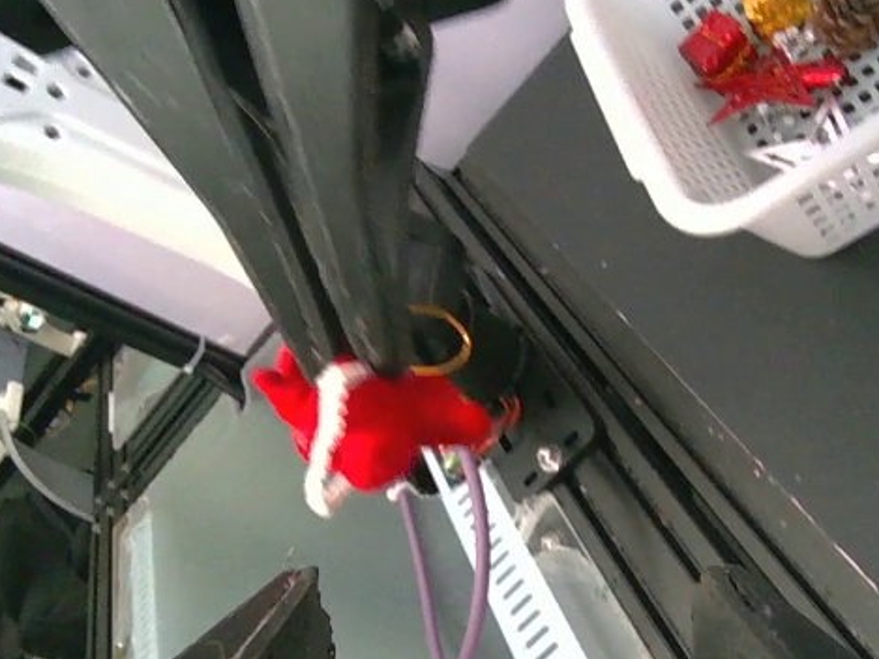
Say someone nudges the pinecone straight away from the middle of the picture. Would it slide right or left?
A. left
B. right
B. right
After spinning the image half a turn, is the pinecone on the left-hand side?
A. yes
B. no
A. yes
